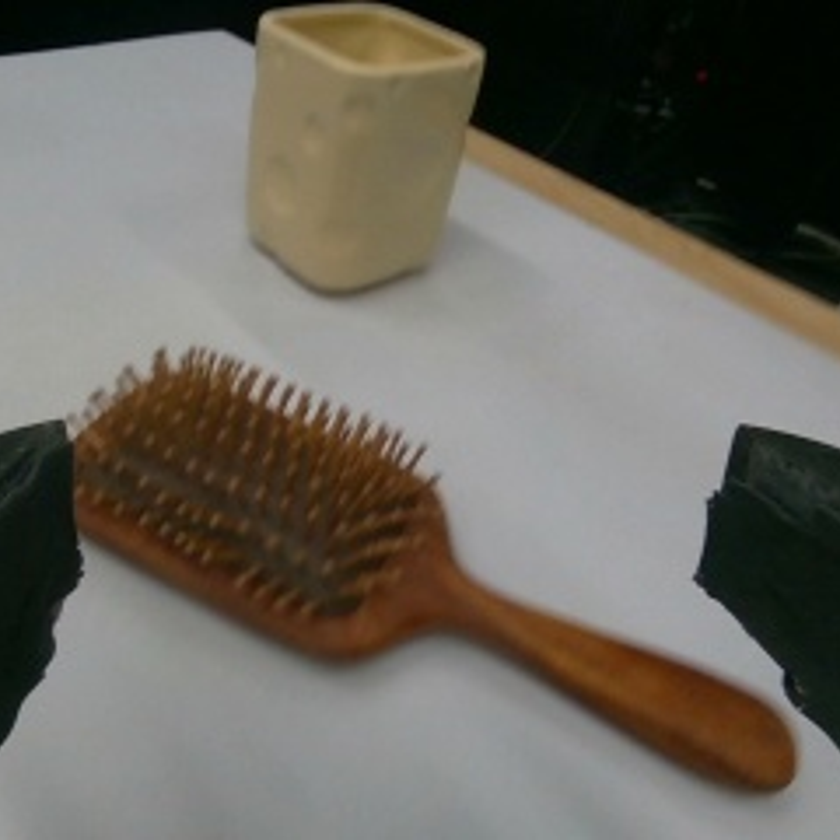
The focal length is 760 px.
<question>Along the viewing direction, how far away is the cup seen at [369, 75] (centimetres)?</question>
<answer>30.0</answer>
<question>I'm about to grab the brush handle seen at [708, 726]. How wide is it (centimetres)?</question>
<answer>2.2</answer>
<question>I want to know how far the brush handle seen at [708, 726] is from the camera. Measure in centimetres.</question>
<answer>21.1</answer>
